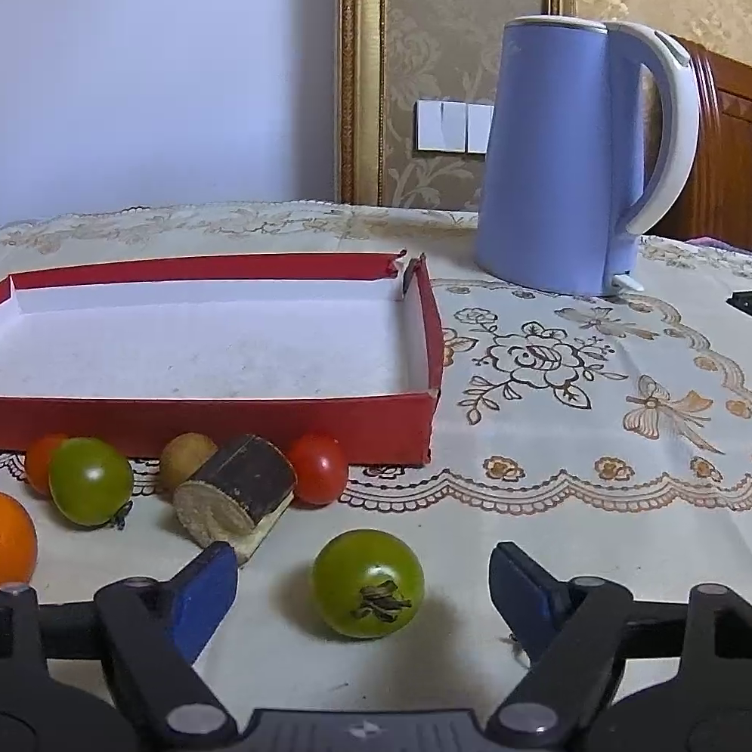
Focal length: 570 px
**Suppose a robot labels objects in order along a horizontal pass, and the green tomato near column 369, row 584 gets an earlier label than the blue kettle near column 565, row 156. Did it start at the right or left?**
left

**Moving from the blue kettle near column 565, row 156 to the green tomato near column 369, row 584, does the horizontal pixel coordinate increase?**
no

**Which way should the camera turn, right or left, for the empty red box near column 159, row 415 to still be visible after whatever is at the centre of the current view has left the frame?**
left

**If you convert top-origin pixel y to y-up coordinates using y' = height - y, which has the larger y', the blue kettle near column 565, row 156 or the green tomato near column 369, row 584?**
the blue kettle

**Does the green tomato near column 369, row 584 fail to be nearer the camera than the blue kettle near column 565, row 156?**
no

